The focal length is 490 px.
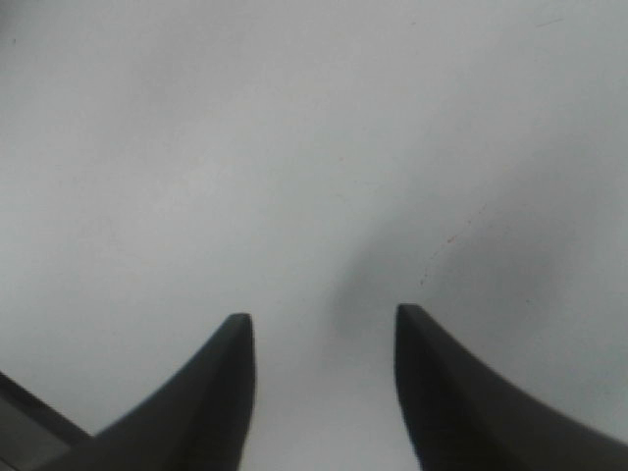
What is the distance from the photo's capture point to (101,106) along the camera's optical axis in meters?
0.211

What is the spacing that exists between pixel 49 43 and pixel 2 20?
0.023 metres

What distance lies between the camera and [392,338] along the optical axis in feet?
0.697

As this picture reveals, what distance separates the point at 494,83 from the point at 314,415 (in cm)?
16.2

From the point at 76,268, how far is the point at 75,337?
3.0cm

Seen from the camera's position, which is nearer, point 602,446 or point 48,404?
point 602,446

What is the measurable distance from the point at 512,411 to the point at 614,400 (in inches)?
7.01

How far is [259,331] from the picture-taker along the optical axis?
21.3 cm

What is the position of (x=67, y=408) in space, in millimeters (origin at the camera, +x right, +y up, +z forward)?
(-107, -83, 215)

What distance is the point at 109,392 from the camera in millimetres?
215

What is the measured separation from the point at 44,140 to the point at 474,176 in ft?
0.605

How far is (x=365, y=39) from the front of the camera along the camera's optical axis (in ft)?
0.687

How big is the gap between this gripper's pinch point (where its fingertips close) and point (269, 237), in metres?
0.096

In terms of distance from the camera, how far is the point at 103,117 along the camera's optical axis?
0.693ft

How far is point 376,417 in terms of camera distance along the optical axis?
21.4 cm

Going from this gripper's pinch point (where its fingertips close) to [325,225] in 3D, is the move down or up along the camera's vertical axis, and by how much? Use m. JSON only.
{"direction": "up", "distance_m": 0.028}

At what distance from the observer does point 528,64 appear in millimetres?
209

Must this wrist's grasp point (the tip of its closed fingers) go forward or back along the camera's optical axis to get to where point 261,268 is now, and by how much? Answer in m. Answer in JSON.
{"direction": "forward", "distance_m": 0.092}

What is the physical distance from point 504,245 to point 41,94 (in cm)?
20.8

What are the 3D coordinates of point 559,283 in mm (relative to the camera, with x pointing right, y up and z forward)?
(105, -28, 211)

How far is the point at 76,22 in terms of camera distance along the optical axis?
0.692 ft

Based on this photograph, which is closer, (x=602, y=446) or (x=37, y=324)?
(x=602, y=446)

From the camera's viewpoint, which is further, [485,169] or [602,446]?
[485,169]

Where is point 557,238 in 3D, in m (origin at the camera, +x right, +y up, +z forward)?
(0.104, -0.009, 0.211)

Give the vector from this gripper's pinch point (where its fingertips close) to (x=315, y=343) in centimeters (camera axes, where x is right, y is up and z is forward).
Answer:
(0.0, -2.3, 9.2)
